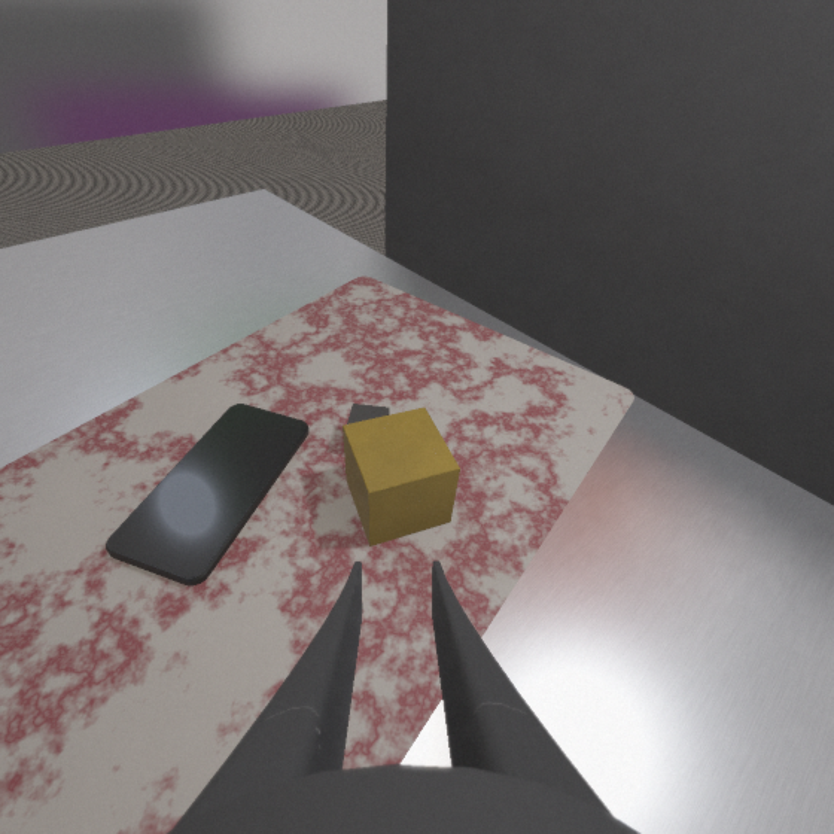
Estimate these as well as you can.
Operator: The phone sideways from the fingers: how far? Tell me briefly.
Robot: About 13.4 cm left, I think.
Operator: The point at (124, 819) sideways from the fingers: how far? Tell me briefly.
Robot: About 12.6 cm left, I think.
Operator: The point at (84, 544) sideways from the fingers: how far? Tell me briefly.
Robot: About 20.8 cm left, I think.
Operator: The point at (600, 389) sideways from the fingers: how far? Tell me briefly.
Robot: About 19.7 cm right, I think.
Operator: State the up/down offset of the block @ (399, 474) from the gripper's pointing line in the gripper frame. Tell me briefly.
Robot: You need 0.1 cm up.
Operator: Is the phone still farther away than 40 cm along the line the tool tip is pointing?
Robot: no
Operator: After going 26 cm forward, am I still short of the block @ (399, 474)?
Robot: no
